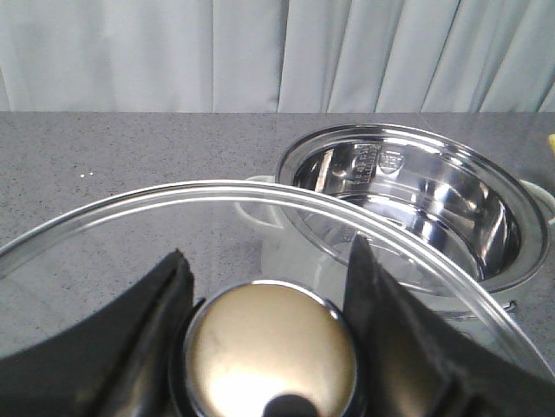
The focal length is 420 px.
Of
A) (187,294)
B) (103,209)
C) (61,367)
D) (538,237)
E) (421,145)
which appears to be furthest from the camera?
(421,145)

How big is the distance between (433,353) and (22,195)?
22.41 inches

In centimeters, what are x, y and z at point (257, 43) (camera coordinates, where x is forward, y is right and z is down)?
(68.3, -3.4, -23.2)

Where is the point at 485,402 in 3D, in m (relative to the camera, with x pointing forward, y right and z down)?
(0.064, 0.031, 0.032)

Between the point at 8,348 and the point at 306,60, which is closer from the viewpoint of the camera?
the point at 8,348

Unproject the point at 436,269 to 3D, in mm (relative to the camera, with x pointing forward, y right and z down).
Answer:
(181, 67, 34)

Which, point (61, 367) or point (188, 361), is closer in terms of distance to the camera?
point (61, 367)

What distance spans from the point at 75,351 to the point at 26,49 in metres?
0.682

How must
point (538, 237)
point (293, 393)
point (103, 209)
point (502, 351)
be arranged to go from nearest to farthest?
point (293, 393)
point (502, 351)
point (103, 209)
point (538, 237)

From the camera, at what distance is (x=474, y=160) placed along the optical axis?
437mm

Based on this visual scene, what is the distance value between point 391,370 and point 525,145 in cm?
79.2

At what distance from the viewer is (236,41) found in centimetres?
67.3

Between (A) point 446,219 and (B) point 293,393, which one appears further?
(A) point 446,219

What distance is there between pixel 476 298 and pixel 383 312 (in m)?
0.093

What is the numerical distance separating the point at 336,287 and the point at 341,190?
8.14 inches

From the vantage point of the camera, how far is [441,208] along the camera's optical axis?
473 millimetres

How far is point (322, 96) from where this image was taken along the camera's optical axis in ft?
2.510

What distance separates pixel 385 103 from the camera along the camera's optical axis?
2.628 feet

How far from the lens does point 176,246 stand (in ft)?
1.563

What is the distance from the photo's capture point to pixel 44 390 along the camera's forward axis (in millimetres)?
62

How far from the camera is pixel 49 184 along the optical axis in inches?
21.71

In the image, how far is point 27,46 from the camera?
62.0cm

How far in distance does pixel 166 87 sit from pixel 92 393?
2.274 ft
